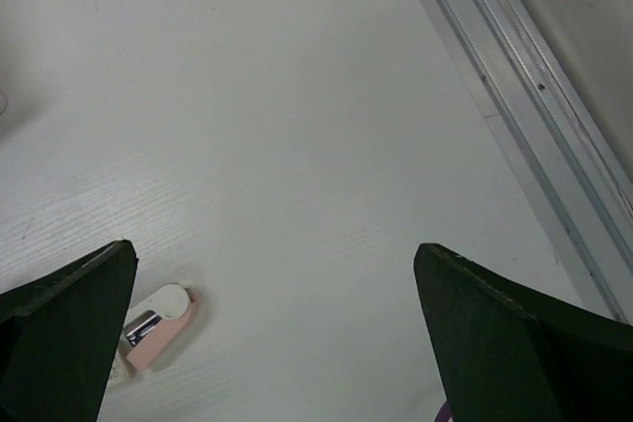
Input: Would the metal rail near column 541, row 128 have to shift right in the image to move horizontally toward the pink eraser near column 162, row 328?
Output: no
Input: Suppose someone pokes the pink eraser near column 162, row 328 so it slides right in the picture; does it go toward the centre or away from the centre of the frame?
Output: toward the centre
Input: From the camera's view, which way, right or left, would the gripper need to slide to meet the metal rail near column 541, row 128?
Output: right
